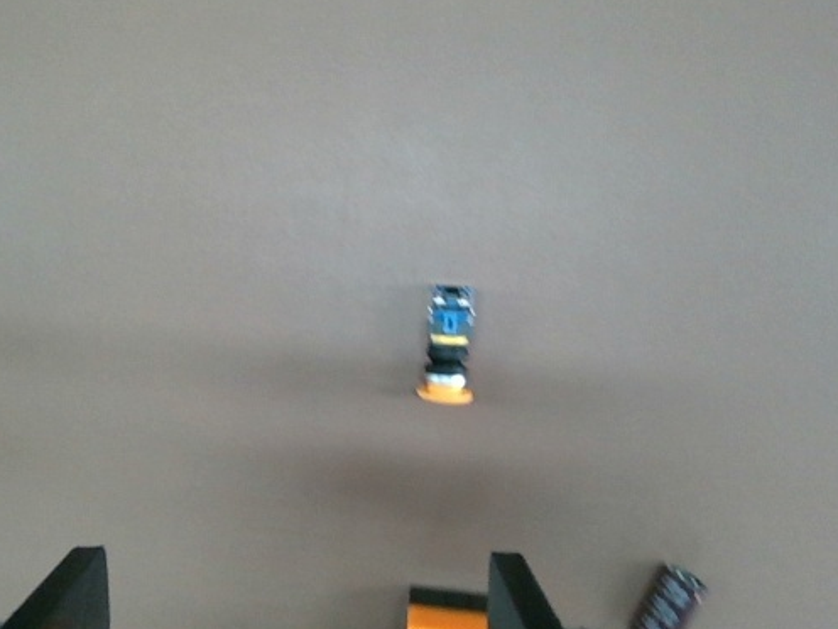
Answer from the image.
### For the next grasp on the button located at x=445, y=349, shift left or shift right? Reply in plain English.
Measured against the claw, the button located at x=445, y=349 lies right.

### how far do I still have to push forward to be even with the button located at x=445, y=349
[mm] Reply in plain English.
Along the tool axis, the button located at x=445, y=349 sits beyond the tool tip by 282 mm.

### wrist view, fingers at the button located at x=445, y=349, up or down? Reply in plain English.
In my own camera frame, to point at the button located at x=445, y=349 I have to go up.

